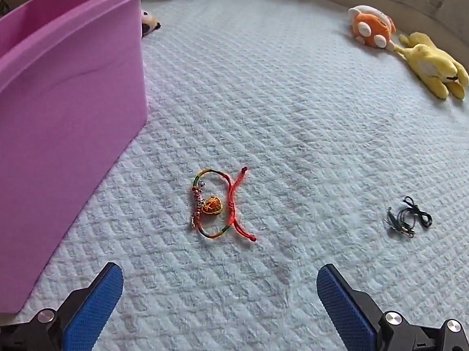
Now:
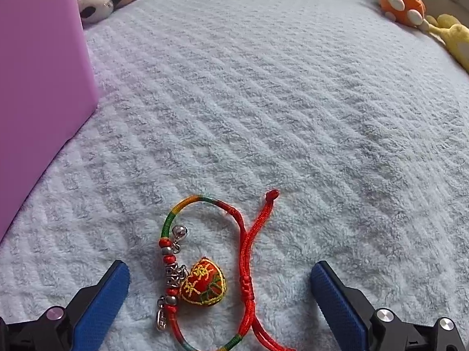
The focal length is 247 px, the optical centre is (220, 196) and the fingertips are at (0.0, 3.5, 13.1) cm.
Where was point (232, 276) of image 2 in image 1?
[225, 204]
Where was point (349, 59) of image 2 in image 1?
[303, 91]
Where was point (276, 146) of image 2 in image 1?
[249, 146]
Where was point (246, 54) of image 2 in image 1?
[236, 90]
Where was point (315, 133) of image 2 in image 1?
[270, 140]
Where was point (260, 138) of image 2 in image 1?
[241, 142]
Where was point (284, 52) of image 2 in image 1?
[259, 88]
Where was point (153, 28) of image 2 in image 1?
[174, 64]
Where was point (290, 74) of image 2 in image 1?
[261, 104]
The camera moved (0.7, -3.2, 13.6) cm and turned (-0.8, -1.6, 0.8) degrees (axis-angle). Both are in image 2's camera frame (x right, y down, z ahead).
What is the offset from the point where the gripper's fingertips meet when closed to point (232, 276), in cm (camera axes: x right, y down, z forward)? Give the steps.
Match in image 1: (225, 204)
Lens distortion: small
Without the rotation = (225, 204) rotated by (0.8, 1.6, -0.8) degrees = (232, 200)
Parallax in y = 200 - 276 = -76 px
Pixels from centre = 200 - 196 = 4 px
Depth = (focal length * move down - pixels from centre * move ahead) / parallax = (247 * (-3.2) - 4 * 13.6) / (-76) = (-790.4 - 54.4) / (-76) = -844.8 / (-76) = 11.1 cm
Right of the camera = (x - centre x) * depth / focal length = (232 - 220) * 11.1 / 247 = 0.5 cm
Down from the camera = (y - centre y) * depth / focal length = (276 - 196) * 11.1 / 247 = 3.6 cm
From the fingertips = (right, down, depth) - fingertips = (0.5, 3.6, 11.1) - (0.0, 3.5, 13.1) = (0.5, 0.1, -2.0) cm
Would closing now pinch that exact spot? yes
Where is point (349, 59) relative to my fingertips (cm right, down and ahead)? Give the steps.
Match in image 1: (303, 91)
Lens distortion: too large to triangulate
Depth ~ 19.3 cm
Right of the camera ~ 12.8 cm
Down from the camera ~ -13.6 cm
From the fingertips = (right, down, depth) - fingertips = (12.8, -13.6, 19.3) - (0.0, 3.5, 13.1) = (12.8, -17.1, 6.2) cm
Would closing now pinch that exact spot? no
